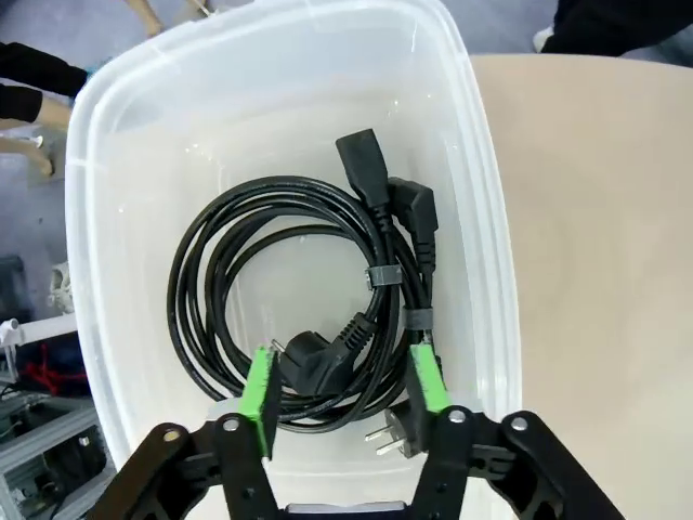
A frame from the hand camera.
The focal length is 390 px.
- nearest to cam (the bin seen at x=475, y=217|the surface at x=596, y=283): the bin seen at x=475, y=217
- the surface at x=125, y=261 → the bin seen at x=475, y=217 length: 19.8cm
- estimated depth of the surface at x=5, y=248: 144.0cm
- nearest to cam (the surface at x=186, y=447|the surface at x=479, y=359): the surface at x=186, y=447
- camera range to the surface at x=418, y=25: 15.3cm
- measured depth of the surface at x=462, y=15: 104.0cm
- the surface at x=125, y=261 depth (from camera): 21.4cm
